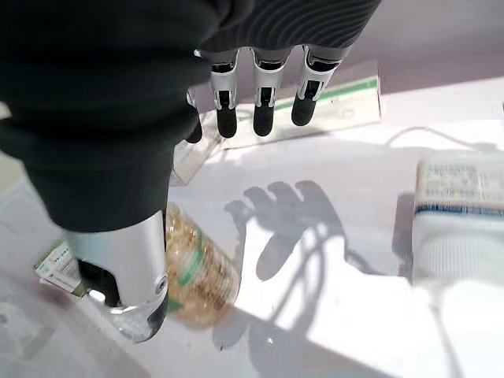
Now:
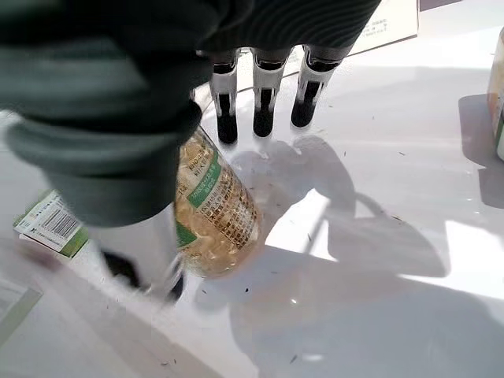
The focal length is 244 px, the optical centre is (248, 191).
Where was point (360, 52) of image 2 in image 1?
[332, 130]
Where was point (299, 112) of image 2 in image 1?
on the gripper
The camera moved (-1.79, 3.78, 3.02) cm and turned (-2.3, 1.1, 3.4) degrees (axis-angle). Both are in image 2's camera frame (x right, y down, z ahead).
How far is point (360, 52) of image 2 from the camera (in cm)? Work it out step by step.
In image 1: (332, 130)
Lens distortion: small
Corrected for the turn = (332, 130) rotated by (2.3, -1.1, -3.4) degrees = (324, 115)
Shift in y = 115 - 52 = 63 px
Pixels from centre = 115 - 191 = -76 px
Depth = (focal length · move down - pixels from centre · move ahead) / shift = (244 · 3.78 - (-76) · 3.02) / 63 = (922.32 - (-229.52)) / 63 = 1151.84 / 63 = 18.3 cm
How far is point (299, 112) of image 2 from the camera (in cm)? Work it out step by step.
In image 1: it moves with the camera, so can't triangulate
Estimated depth ≈ 12.8 cm
